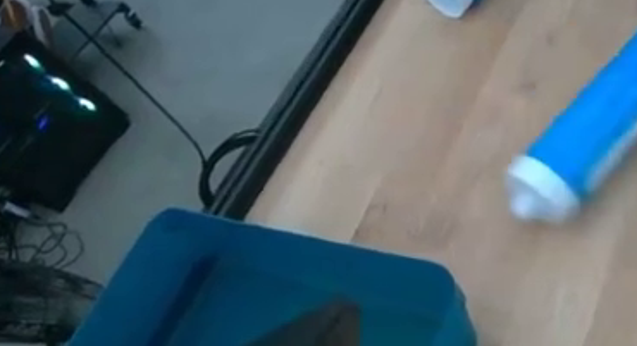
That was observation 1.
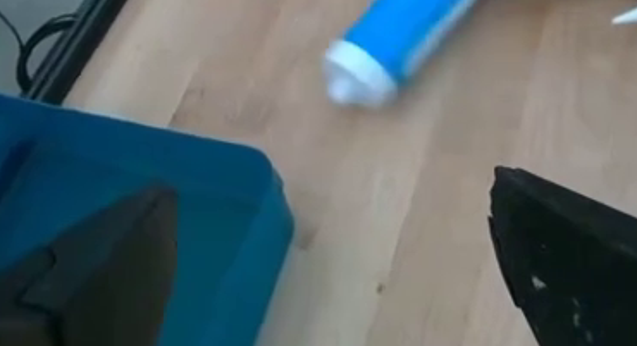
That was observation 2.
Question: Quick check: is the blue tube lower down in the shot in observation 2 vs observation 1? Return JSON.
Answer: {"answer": "no"}

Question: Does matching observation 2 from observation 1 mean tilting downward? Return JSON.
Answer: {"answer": "yes"}

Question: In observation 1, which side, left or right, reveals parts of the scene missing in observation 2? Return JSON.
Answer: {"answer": "left"}

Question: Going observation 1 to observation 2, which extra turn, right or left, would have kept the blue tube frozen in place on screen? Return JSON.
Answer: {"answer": "left"}

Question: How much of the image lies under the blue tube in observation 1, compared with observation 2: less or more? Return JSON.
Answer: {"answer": "less"}

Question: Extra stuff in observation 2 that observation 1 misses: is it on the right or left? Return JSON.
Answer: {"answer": "right"}

